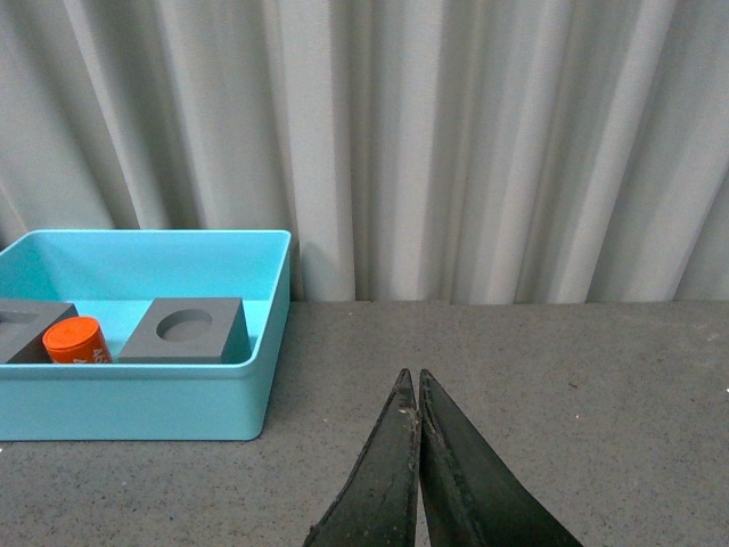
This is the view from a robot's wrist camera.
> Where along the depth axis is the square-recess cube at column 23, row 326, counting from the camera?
Depth: 45 cm.
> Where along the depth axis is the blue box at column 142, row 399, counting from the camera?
Depth: 37 cm.
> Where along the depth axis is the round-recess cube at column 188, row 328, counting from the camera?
Depth: 44 cm.
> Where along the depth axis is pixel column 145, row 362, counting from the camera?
Depth: 39 cm.
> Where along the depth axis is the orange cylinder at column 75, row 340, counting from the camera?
Depth: 41 cm.
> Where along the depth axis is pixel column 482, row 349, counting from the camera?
Depth: 53 cm.
